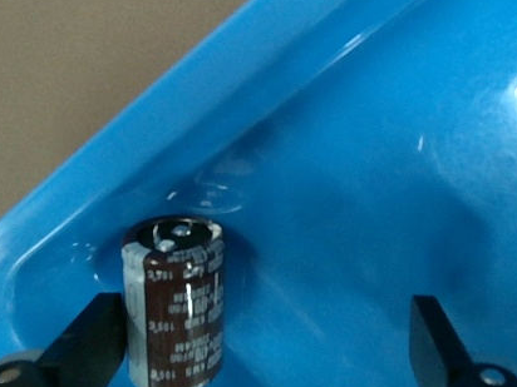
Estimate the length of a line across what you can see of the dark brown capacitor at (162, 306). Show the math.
Actual size ~ 2.8 cm
Endpoints: (126, 306), (223, 306)
Size in the image = 223 - 126 = 97 px
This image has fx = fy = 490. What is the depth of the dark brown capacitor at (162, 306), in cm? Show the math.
Distance = focal length * actual size / size in the image = 490 * 2.8 / 97 = 14.1 cm
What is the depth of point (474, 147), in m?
0.14
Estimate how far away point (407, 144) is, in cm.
13.8
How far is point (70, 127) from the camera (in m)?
0.16
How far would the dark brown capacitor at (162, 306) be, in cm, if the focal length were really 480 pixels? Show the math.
Distance = focal length * actual size / size in the image = 480 * 2.8 / 97 = 13.9 cm
